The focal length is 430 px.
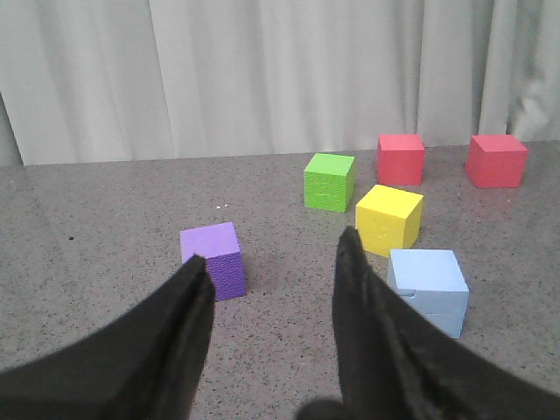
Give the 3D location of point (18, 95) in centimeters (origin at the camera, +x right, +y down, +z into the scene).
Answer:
(-45.7, -16.6, 75.5)

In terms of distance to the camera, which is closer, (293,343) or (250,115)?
(293,343)

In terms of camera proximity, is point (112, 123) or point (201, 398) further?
point (112, 123)

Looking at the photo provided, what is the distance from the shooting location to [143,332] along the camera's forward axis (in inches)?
3.05

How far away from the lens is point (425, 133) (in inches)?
30.08

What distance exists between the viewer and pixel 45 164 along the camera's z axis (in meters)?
0.815

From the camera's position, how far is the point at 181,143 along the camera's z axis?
2.585 ft

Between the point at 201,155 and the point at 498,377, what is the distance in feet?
2.485

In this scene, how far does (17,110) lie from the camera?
76.8cm

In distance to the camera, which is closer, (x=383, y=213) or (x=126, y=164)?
(x=383, y=213)

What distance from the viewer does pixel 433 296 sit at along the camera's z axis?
1.261 ft

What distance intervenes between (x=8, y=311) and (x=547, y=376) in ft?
1.757

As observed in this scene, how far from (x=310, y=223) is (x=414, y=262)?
0.636 ft

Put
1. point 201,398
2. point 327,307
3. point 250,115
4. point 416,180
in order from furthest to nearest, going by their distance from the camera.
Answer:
1. point 250,115
2. point 416,180
3. point 327,307
4. point 201,398

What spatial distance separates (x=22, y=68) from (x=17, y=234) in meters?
0.305

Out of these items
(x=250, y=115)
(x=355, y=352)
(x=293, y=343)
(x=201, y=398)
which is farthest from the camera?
(x=250, y=115)

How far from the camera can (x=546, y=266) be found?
48.5 centimetres

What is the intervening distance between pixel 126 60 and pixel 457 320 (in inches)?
24.74

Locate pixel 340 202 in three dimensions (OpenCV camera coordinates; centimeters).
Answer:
(8.4, 1.7, 59.9)

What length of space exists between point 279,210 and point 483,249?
0.879 ft

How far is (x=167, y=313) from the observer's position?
0.084 meters

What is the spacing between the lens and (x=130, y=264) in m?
0.532

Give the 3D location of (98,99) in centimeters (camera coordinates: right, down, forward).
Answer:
(-31.9, -16.0, 75.5)
